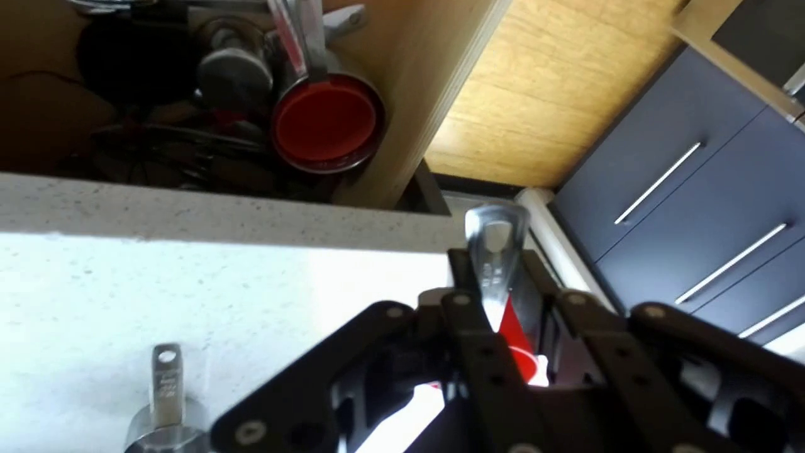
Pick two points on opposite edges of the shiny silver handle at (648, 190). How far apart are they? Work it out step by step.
Real size ~ 34.0 cm
Edges: (614, 224), (700, 142)
Size in pixels = sqrt((700 - 614)**2 + (224 - 142)**2) = 119 px
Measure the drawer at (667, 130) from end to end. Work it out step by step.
Real size ~ 64.9 cm
Edges: (565, 226), (727, 76)
Size in pixels = sqrt((727 - 565)**2 + (226 - 76)**2) = 221 px
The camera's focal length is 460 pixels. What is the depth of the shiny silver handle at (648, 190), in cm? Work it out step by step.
Distance = focal length * real size / size in pixels = 460 * 34.0 / 119 = 131.4 cm
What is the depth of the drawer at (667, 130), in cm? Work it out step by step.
Distance = focal length * real size / size in pixels = 460 * 64.9 / 221 = 135.1 cm
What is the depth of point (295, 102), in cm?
30.5
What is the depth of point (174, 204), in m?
0.23
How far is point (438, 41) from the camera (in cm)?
28.4
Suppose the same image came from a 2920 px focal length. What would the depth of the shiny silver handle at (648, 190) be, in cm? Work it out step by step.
Distance = focal length * real size / size in pixels = 2920 * 34.0 / 119 = 834.3 cm
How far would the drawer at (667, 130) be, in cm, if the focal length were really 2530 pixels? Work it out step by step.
Distance = focal length * real size / size in pixels = 2530 * 64.9 / 221 = 743.0 cm
